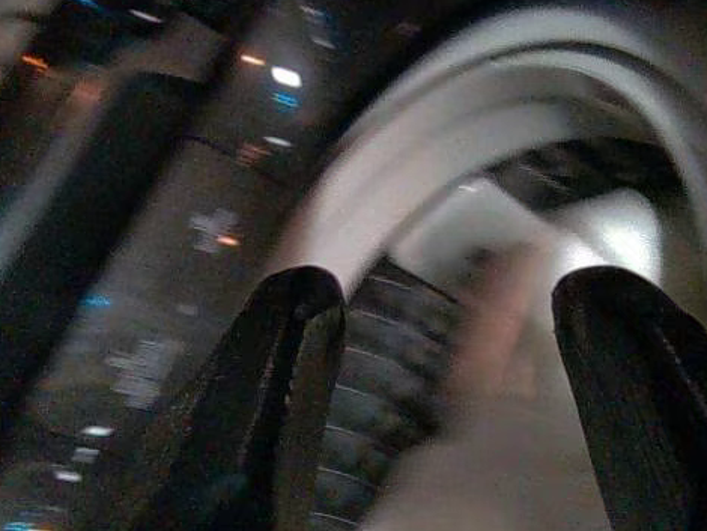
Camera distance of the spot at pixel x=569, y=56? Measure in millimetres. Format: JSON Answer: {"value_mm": 339}
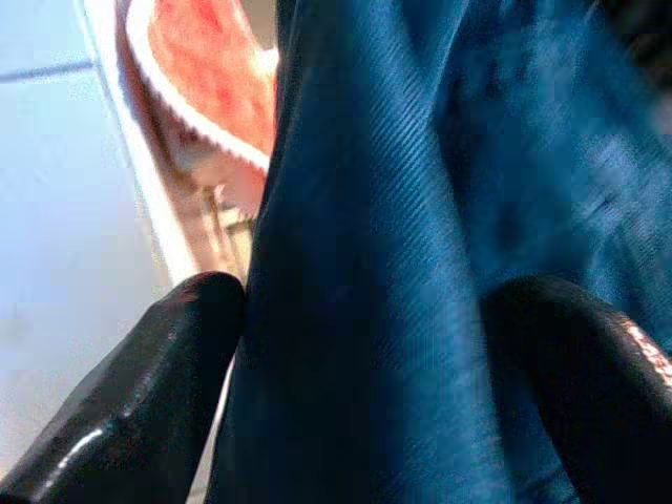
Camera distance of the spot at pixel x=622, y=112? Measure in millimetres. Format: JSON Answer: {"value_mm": 102}
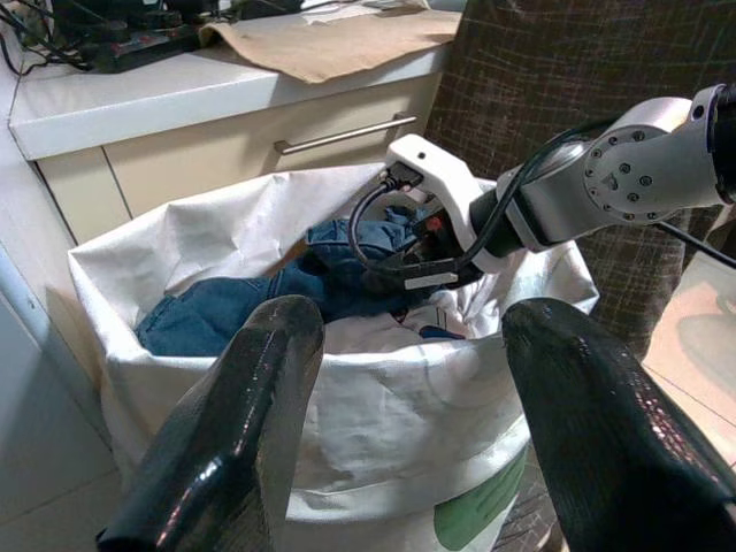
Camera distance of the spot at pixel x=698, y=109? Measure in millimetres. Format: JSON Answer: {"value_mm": 226}
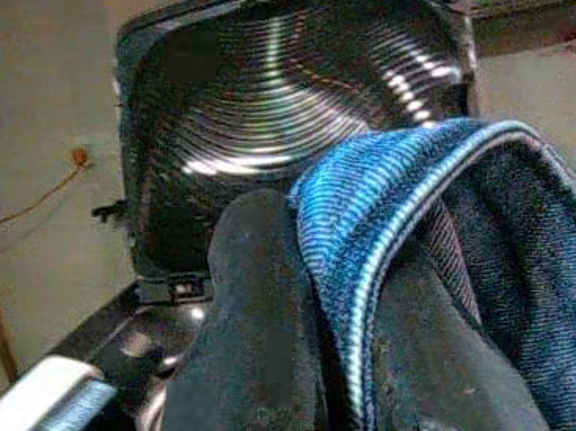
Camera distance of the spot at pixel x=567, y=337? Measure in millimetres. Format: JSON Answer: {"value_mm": 103}
